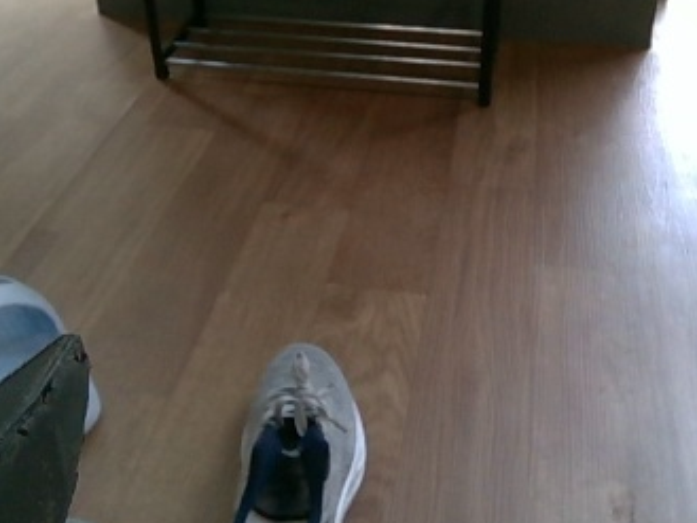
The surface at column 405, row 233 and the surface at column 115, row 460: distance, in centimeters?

approx 39.9cm

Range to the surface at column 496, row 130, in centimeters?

Roughly 114.8cm.

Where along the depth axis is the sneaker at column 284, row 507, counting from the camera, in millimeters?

Depth: 547mm.

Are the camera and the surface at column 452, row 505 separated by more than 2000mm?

No.

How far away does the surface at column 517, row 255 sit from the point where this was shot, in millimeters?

Maybe 928mm.

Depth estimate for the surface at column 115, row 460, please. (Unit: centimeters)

It's roughly 73.2cm from the lens.

